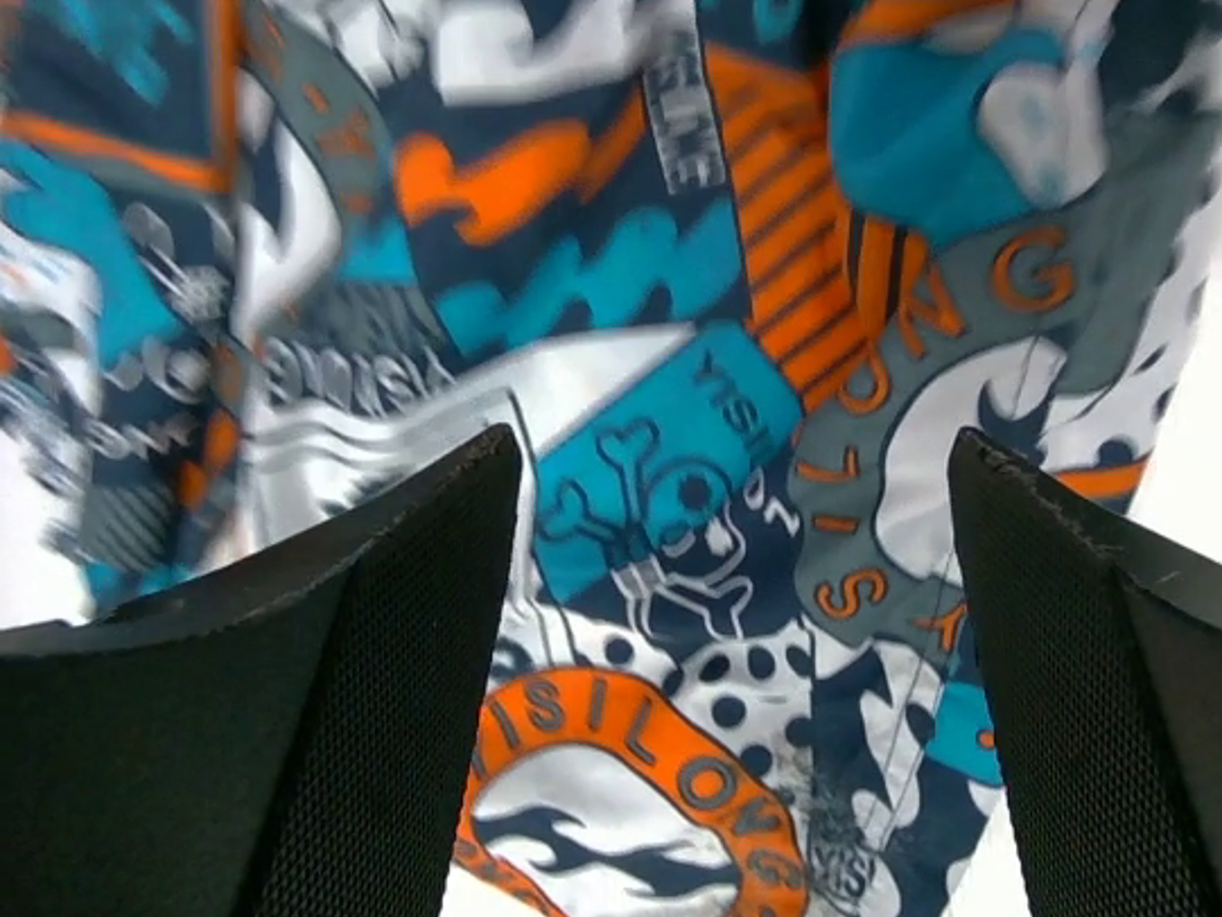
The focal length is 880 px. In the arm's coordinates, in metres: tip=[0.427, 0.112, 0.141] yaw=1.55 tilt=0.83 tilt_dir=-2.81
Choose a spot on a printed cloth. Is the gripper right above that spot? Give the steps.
Printed cloth: pixel (726, 175)
Where the gripper would land: (844, 431)
Gap right in the image ≈ -0.043 m
Gap up in the image ≈ 0.072 m
Image right, in the arm's axes = (cos(yaw), sin(yaw)) = (cos(1.55), sin(1.55)) = (0.021, 1.000)
Image up, in the arm's axes = (-sin(yaw), cos(yaw)) = (-1.000, 0.021)
Move = gap right × image right + gap up × image up = -0.043 × (0.021, 1.000) + 0.072 × (-1.000, 0.021) = (-0.073, -0.041) m
New position = tip + move = (0.427, 0.112) + (-0.073, -0.041) = (0.354, 0.071) m
Distance to move = √((-0.073)² + (-0.041)²) = 0.084 m
Lined up (within 0.02 m)? 0.084 ≥ 0.02, so no
